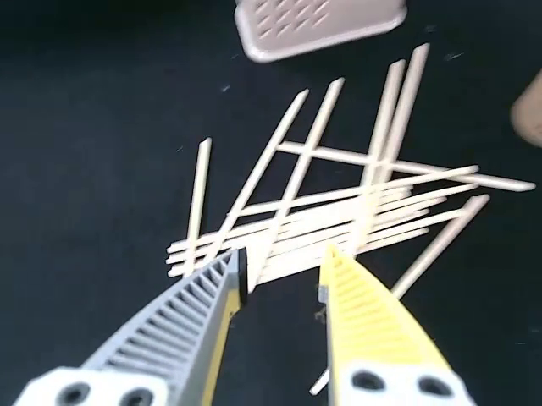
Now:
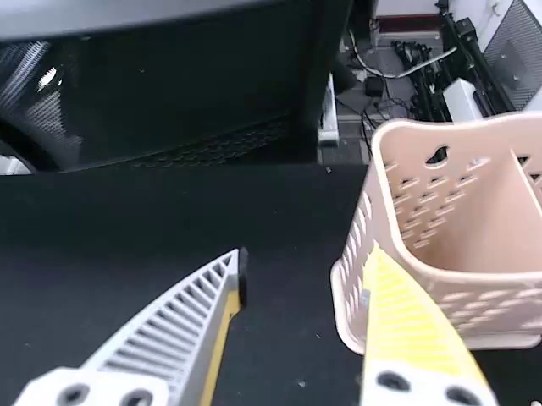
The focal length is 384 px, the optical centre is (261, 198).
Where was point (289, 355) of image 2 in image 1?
[211, 71]
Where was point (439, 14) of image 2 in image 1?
out of view
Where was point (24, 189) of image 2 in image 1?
out of view
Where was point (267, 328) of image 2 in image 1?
[192, 57]
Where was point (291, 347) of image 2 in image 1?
[212, 65]
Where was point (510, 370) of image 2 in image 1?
[378, 46]
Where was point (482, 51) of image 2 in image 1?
out of view
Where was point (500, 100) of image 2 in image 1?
out of view
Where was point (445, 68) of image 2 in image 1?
out of view
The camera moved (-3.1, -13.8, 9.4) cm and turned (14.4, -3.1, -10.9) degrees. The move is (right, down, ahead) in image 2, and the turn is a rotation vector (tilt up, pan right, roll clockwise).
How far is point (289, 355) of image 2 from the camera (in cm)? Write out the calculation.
Match in image 1: (211, 71)
Lens distortion: small
Without the rotation = (211, 71) rotated by (-14.4, 3.1, 10.9) degrees = (249, 167)
Disparity in y = 167 - 355 = -188 px
Pixels from centre = 167 - 198 = -31 px
Depth = (focal length × move down - pixels from centre × move ahead) / disparity = (384 × (-13.8) - (-31) × 9.4) / (-188) = (-5299.2 - (-291.4)) / (-188) = -5007.8 / (-188) = 26.6 cm
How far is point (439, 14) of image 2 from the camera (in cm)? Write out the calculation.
Match in image 1: out of view, so can't triangulate
Depth by eye ≈ 149.1 cm
